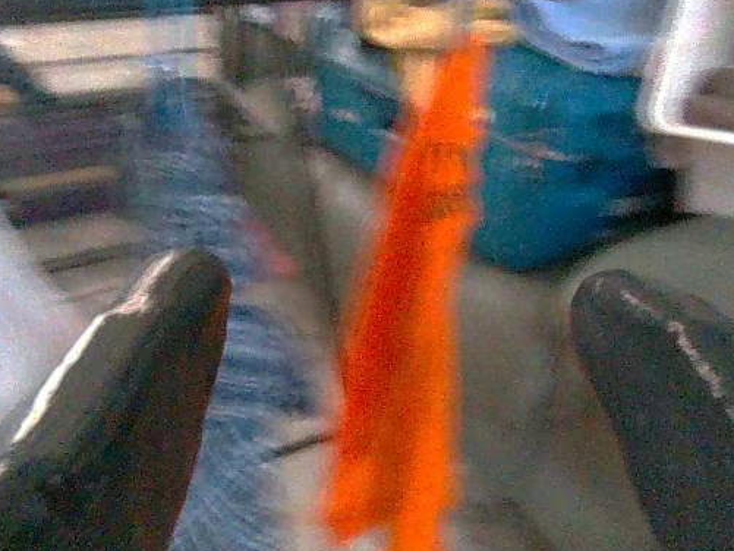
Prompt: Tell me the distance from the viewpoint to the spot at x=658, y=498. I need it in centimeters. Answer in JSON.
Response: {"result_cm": 7.6}

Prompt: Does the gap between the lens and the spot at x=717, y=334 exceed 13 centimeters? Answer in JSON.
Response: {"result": false}

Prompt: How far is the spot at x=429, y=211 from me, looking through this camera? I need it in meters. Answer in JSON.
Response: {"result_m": 0.395}

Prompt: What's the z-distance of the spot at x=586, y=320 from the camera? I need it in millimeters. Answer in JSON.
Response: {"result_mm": 99}

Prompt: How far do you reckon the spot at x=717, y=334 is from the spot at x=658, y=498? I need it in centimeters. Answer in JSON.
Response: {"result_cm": 2.2}

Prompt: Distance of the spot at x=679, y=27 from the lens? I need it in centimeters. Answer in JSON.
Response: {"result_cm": 63.8}

